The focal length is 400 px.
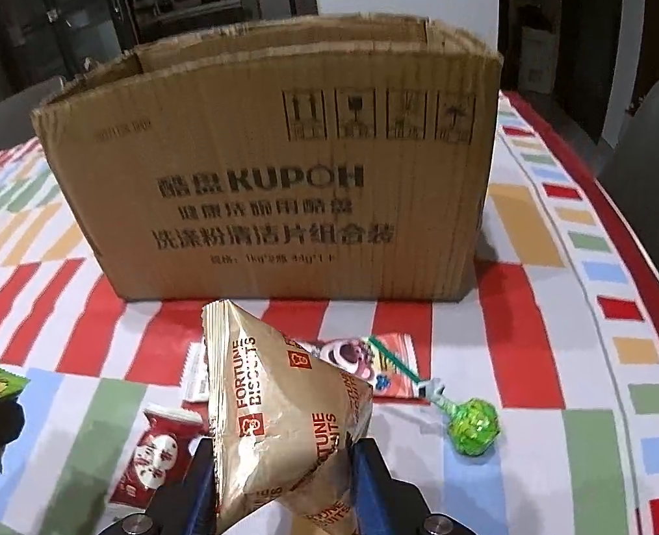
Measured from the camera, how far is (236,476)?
8.6 cm

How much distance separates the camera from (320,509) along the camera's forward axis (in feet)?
0.341

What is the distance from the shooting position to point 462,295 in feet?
0.808

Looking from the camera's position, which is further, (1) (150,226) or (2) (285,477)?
(1) (150,226)

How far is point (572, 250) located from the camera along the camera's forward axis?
278 mm

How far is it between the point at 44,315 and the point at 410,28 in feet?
1.155

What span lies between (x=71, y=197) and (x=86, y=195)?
11 mm

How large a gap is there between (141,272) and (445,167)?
188 mm

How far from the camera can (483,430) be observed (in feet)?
0.519

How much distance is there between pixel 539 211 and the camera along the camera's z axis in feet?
1.039

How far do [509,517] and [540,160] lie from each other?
37.0 centimetres

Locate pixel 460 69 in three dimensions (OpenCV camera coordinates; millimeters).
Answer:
(54, -83, 144)

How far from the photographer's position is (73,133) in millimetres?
166

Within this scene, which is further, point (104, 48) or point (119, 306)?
point (104, 48)

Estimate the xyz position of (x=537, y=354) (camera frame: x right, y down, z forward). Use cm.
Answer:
(12.4, 4.6, 21.1)

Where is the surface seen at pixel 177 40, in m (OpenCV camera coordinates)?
(-0.109, -0.183, 0.261)

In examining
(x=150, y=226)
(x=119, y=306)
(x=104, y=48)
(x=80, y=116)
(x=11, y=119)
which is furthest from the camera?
(x=104, y=48)

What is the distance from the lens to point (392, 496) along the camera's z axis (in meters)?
0.081

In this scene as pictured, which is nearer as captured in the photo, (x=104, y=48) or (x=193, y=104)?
(x=193, y=104)

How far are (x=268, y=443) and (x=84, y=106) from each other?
173 millimetres

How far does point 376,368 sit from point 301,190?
0.096 m

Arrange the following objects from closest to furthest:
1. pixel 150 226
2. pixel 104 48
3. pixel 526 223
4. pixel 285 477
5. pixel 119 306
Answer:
pixel 285 477
pixel 150 226
pixel 119 306
pixel 526 223
pixel 104 48

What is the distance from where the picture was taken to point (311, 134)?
0.558 feet
